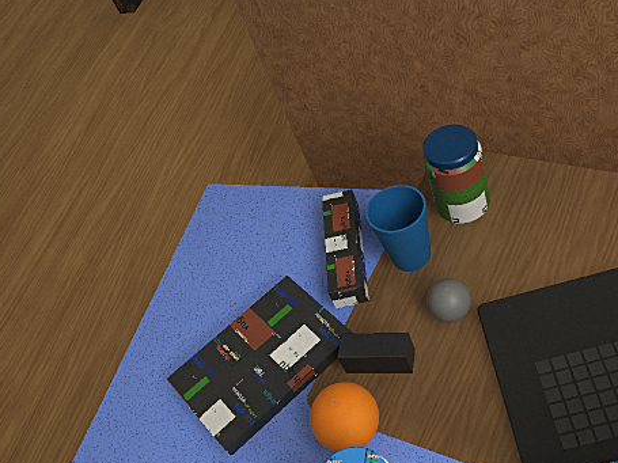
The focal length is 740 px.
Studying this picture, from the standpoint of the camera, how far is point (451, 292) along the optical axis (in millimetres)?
900

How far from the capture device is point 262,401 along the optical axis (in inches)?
36.62

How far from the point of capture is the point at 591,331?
85.5cm

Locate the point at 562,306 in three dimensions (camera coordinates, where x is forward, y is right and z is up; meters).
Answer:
(0.888, 0.314, -0.092)

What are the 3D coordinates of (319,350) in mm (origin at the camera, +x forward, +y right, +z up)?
(950, 14, -154)

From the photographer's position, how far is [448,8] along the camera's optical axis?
1.19m

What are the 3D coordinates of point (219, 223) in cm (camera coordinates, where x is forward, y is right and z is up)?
(118.0, -13.9, 1.2)

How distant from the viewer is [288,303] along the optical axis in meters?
1.01

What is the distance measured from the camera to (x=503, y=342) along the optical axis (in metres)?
0.88

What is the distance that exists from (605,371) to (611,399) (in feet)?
0.12

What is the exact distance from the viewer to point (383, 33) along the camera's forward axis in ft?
4.16

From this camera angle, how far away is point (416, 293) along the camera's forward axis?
982mm

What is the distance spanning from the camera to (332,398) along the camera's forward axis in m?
0.84
